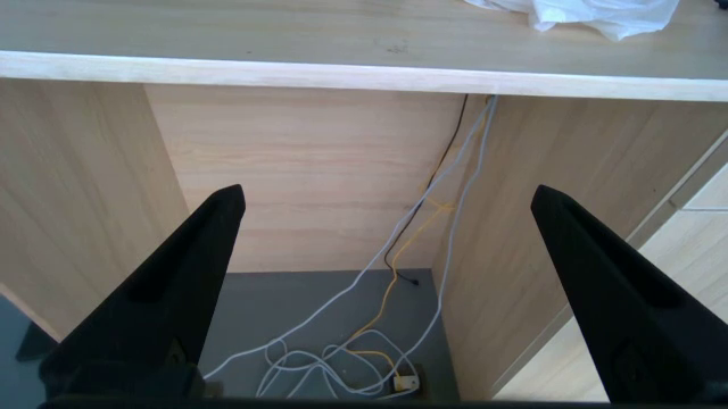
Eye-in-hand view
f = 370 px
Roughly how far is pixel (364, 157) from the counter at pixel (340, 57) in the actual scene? Around 0.656 metres.
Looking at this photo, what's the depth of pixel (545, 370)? 0.736 metres.
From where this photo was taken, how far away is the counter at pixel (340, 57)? I'd say 0.269 metres.
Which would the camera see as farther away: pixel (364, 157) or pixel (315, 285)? Pixel (315, 285) is farther.
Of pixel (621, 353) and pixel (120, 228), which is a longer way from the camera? pixel (120, 228)
